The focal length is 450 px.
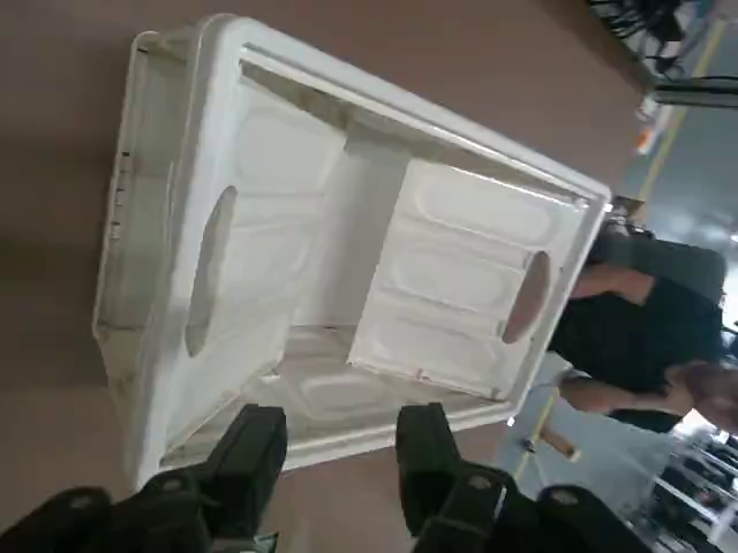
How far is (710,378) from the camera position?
110.5 cm

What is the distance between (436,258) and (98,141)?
32.2 centimetres

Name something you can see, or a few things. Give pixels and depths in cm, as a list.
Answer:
- box (345, 264): 54.3 cm

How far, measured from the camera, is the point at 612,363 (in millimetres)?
1297

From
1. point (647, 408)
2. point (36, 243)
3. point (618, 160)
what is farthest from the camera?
point (647, 408)

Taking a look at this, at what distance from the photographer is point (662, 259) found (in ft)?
4.191

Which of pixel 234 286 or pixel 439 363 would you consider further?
pixel 439 363

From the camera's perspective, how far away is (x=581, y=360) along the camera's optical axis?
1.350 metres

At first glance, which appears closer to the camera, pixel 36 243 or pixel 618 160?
pixel 36 243

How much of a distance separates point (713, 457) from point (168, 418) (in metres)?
7.322

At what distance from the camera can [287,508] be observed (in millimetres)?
695

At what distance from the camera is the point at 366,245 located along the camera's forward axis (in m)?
0.552

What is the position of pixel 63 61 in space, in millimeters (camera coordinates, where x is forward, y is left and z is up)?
(346, 242, 172)

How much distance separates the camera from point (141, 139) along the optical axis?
0.388 meters

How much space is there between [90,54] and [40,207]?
0.434 ft

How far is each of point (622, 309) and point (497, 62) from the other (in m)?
0.954

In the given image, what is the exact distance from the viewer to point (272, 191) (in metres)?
0.308

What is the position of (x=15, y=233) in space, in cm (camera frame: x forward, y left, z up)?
(36.8, 29.7, 4.0)
